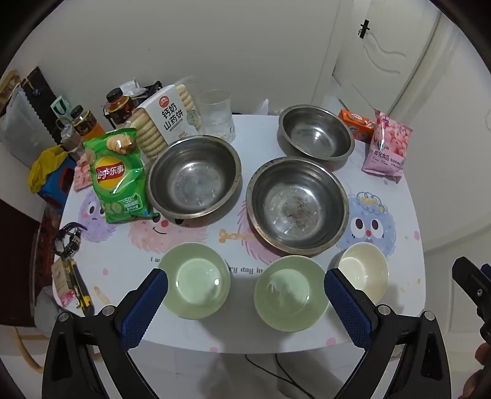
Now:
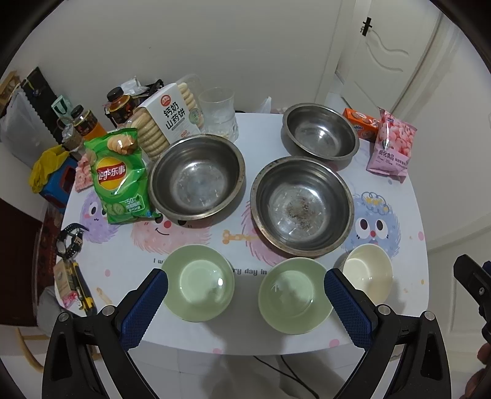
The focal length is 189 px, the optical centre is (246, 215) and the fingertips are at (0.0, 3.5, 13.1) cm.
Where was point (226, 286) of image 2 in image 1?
[223, 285]
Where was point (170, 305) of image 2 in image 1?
[168, 304]
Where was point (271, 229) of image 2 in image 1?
[267, 228]
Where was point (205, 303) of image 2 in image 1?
[202, 301]
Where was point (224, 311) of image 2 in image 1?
[220, 309]
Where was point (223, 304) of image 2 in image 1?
[219, 302]
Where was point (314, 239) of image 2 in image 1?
[309, 238]
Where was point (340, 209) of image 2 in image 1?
[335, 208]
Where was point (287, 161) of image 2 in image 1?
[282, 161]
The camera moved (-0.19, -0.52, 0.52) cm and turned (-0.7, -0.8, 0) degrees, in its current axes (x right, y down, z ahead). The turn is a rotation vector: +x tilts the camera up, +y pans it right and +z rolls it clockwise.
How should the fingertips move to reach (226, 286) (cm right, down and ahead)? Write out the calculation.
Same point in image 1: (223, 285)
Lens distortion: small
With the camera's turn undone = (223, 285) rotated by (0.7, 0.8, 0) degrees = (226, 282)
Disparity in y = 282 - 286 = -4 px, too small to triangulate
Depth by eye ~ 29.4 cm
Right of the camera ~ -3.2 cm
Down from the camera ~ 11.7 cm
Offset = (right, down, depth) - fingertips = (-3.2, 11.7, 29.4) - (0.0, 3.5, 13.1) = (-3.2, 8.2, 16.3) cm
Between the fingers? no
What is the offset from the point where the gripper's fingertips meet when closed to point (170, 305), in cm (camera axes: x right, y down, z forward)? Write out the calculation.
Same point in image 1: (168, 304)
Lens distortion: too large to triangulate
Depth by eye ~ 24.8 cm
Right of the camera ~ -11.5 cm
Down from the camera ~ 13.7 cm
Offset = (right, down, depth) - fingertips = (-11.5, 13.7, 24.8) - (0.0, 3.5, 13.1) = (-11.5, 10.2, 11.7) cm
Between the fingers? no
